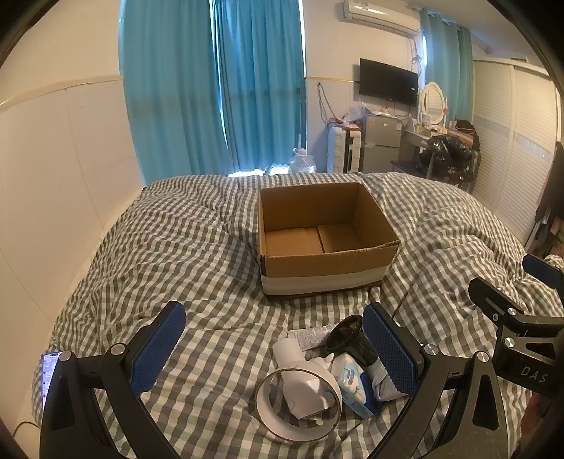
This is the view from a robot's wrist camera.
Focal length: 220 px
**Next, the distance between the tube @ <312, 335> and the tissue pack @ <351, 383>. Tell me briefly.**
About 10.7 cm.

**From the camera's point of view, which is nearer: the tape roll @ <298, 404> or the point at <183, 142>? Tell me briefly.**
The tape roll @ <298, 404>.

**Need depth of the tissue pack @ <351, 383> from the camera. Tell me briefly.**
17.6 cm from the camera.

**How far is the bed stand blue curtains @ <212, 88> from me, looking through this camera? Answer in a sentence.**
The camera is 176.1 cm from the bed stand blue curtains @ <212, 88>.

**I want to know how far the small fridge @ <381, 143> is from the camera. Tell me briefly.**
Close to 180.6 cm.

